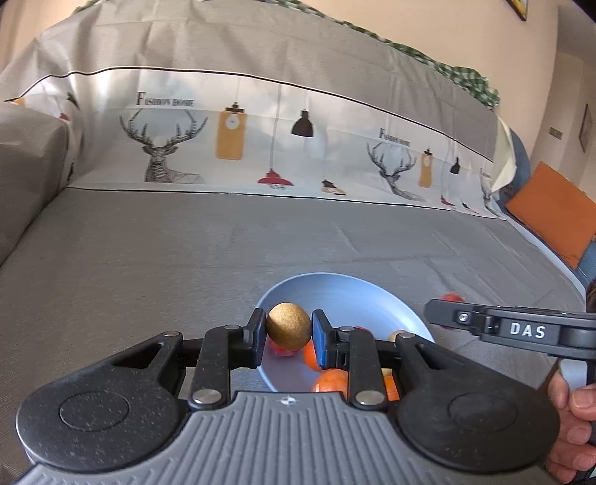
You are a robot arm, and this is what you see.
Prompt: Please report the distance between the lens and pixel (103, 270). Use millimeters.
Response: Roughly 273 millimeters.

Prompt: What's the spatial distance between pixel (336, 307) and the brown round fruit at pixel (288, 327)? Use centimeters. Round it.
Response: That's roughly 20 centimeters.

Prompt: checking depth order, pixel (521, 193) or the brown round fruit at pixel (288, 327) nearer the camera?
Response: The brown round fruit at pixel (288, 327) is the nearer one.

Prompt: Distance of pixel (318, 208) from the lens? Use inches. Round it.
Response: Approximately 22 inches.

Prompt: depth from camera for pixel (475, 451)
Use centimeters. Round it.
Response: Somewhere near 3 centimeters.

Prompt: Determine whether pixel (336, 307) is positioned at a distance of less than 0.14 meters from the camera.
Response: nope

